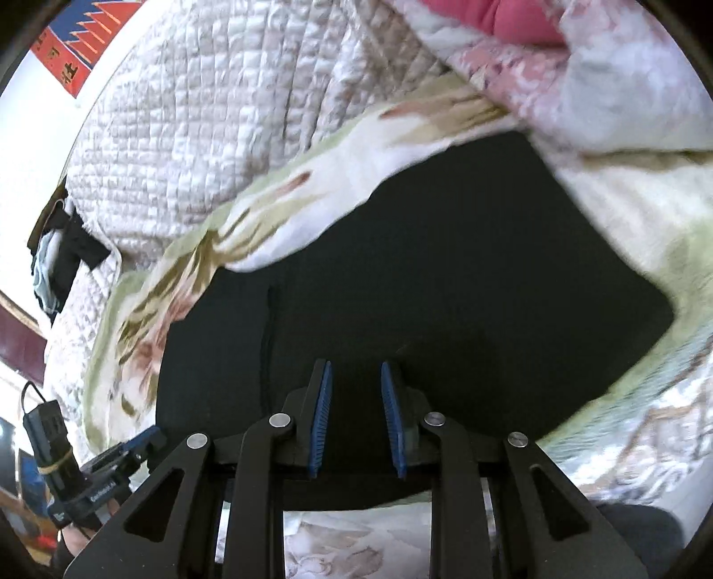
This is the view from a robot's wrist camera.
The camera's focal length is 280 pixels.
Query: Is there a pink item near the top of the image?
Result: Yes, there is.
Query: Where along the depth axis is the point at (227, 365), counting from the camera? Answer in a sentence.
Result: The point at (227, 365) appears at a camera distance of 19.7 cm.
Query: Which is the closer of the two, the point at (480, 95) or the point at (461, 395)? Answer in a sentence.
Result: In the comparison between the point at (480, 95) and the point at (461, 395), the closer to the camera is the point at (461, 395).
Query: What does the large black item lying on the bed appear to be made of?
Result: It appears to be made of fabric.
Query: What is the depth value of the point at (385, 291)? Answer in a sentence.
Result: The distance between the lens and the point at (385, 291) is 14.8 cm.
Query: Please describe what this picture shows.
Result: A gripper with two blue-padded fingers is positioned over a piece of black cloth lying on a bed with floral and quilted bedding, while another gripper-like device is visible at the lower left.
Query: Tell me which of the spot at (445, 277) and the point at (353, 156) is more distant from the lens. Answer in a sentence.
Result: Of the two, the spot at (445, 277) and the point at (353, 156), the farther is the point at (353, 156).
